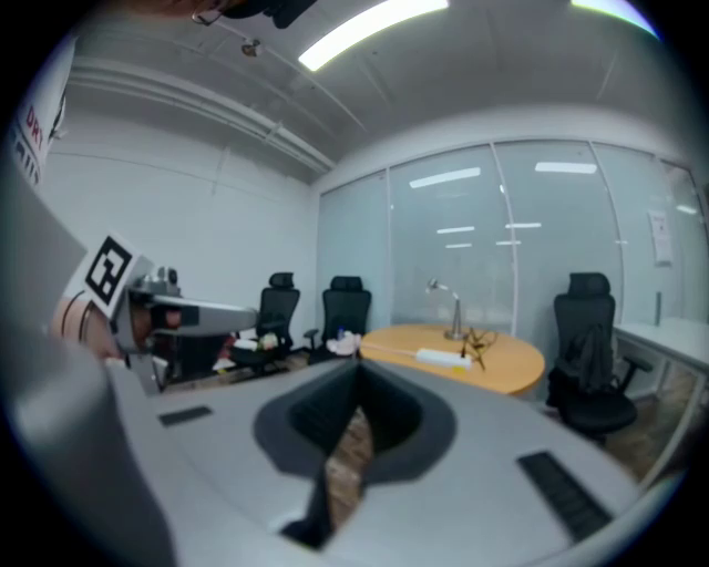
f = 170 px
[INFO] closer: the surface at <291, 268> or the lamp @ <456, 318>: lamp @ <456, 318>
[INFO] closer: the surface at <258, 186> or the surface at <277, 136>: surface at <277, 136>
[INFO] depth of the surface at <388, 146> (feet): 5.4
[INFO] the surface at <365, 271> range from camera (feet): 5.9
